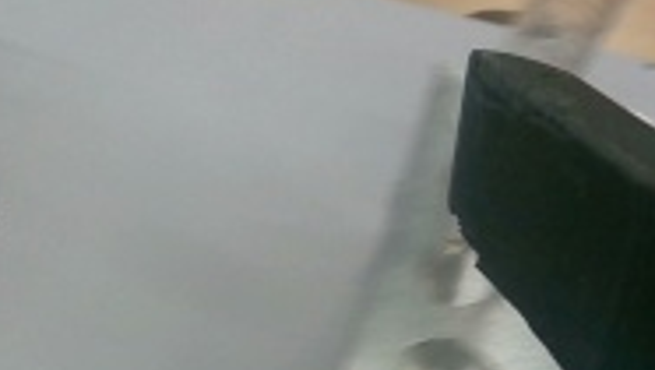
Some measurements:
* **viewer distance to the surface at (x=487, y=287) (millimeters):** 156
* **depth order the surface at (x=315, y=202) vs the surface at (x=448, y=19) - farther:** surface at (x=448, y=19)
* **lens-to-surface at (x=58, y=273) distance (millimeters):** 225
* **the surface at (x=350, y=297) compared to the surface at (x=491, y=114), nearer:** surface at (x=491, y=114)
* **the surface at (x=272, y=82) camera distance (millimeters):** 291
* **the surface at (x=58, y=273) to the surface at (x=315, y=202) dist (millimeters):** 86
